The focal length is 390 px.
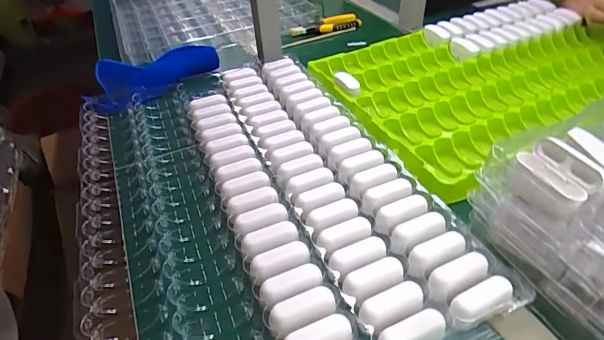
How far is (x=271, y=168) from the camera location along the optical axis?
1.659 feet

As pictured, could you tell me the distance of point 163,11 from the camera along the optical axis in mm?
1055

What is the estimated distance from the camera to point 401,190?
1.487 ft

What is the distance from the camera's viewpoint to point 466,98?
0.611 m

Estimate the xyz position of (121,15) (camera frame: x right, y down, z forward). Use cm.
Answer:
(-52.5, -44.9, 112.1)

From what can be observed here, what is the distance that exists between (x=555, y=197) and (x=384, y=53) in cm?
51.2

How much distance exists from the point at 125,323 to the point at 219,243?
0.120 meters

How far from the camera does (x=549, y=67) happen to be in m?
0.643

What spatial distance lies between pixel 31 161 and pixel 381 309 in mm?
1463

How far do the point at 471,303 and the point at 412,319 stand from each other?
0.182ft

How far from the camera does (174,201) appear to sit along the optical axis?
0.495 m

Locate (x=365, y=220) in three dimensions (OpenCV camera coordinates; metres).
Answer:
(0.070, 0.055, 0.425)

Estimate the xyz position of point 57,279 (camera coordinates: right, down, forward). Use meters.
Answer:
(-0.915, 0.410, 1.444)

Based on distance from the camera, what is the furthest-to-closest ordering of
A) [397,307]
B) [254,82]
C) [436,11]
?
1. [436,11]
2. [254,82]
3. [397,307]

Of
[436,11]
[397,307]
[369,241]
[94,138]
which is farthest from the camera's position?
[436,11]

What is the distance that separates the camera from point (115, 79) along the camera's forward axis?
2.697 ft

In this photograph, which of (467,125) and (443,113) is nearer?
(467,125)

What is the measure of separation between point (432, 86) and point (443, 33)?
19.5cm

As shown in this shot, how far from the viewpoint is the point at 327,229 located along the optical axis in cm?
41.5

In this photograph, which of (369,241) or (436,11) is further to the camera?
(436,11)

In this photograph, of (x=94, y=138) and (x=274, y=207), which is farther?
(x=94, y=138)

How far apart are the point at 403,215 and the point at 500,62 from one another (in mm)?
433

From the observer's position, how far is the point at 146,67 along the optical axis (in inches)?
31.58
